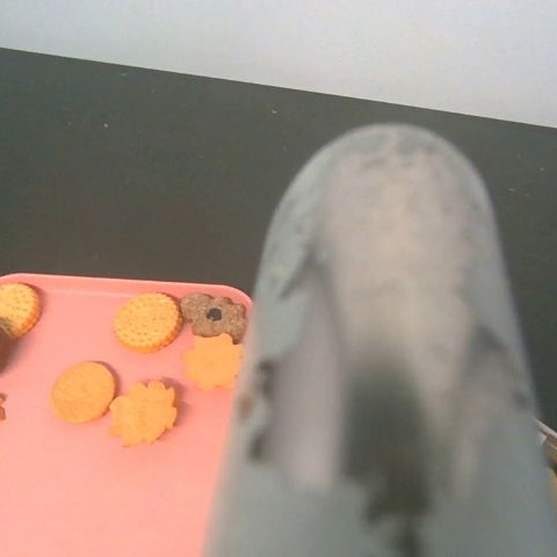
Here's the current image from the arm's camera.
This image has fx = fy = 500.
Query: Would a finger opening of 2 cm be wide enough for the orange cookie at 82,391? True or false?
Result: False
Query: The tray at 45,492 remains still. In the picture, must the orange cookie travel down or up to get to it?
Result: Down
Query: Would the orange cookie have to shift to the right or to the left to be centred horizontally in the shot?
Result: Right
